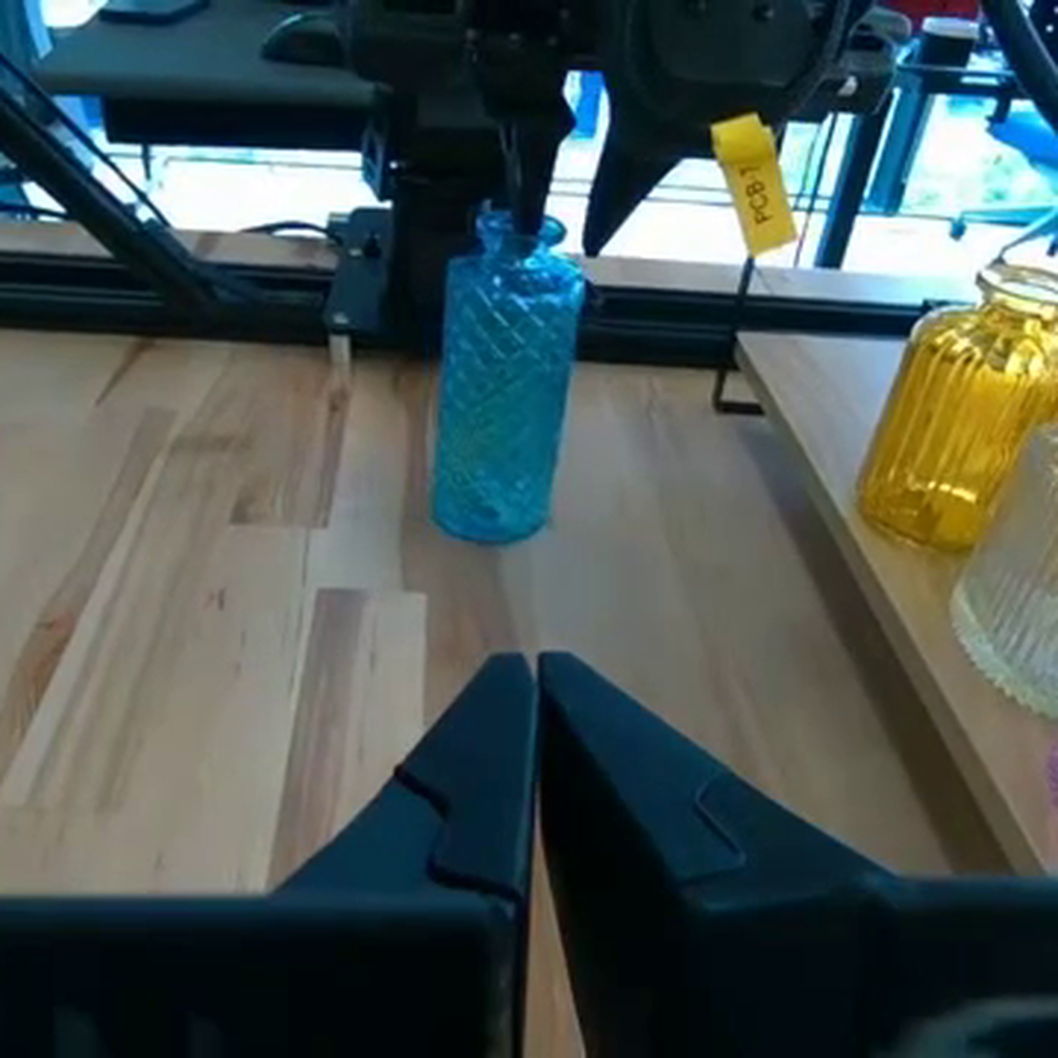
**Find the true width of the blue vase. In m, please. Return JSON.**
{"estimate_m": 0.05}

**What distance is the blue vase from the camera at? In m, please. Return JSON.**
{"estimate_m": 0.35}

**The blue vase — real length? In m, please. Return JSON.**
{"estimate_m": 0.13}

